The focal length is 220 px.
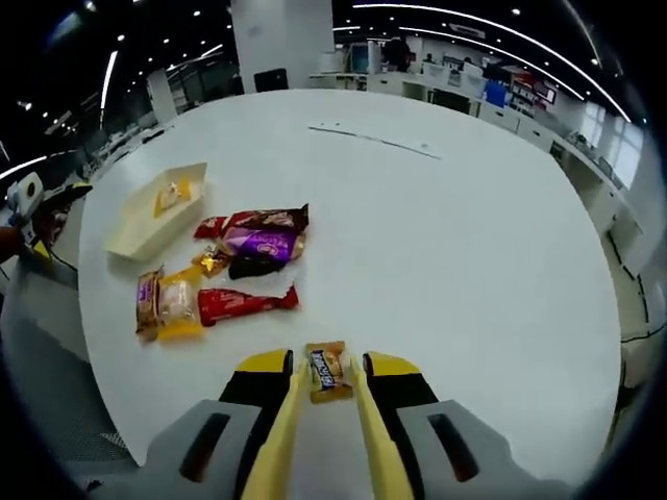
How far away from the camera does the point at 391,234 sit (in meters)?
0.214

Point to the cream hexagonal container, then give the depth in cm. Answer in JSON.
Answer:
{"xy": [156, 206], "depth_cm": 26.9}

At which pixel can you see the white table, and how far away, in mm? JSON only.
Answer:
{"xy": [469, 240], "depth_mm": 205}

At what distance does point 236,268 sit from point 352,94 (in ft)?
3.009

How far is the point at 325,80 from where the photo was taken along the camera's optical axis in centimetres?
219.9

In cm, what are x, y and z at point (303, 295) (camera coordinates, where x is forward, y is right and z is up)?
(17.7, -2.1, -3.2)

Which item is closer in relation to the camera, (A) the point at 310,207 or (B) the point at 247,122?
(A) the point at 310,207

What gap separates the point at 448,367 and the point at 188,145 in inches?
29.63

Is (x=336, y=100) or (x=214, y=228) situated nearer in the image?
(x=214, y=228)

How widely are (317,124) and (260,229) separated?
0.377 metres

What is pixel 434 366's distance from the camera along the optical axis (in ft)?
0.430

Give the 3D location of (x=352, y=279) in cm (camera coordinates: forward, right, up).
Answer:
(18.4, 2.0, -2.0)

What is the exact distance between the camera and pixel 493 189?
27.1 cm

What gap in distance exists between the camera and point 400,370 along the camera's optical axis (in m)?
0.081

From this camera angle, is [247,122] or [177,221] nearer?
[177,221]

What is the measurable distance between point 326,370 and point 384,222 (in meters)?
0.159

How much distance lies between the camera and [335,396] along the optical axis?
0.406 ft

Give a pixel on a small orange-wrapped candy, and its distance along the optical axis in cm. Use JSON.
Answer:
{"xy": [327, 370], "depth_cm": 12.5}

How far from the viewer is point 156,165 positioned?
17.55 inches

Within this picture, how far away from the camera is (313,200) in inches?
10.14
